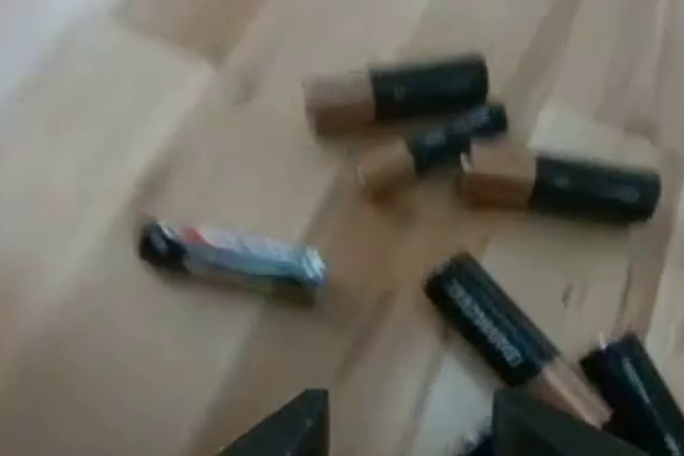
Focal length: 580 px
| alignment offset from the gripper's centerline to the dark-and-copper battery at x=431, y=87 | right 0.007 metres, then up 0.060 metres |
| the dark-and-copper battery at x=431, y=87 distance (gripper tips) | 0.093 metres |
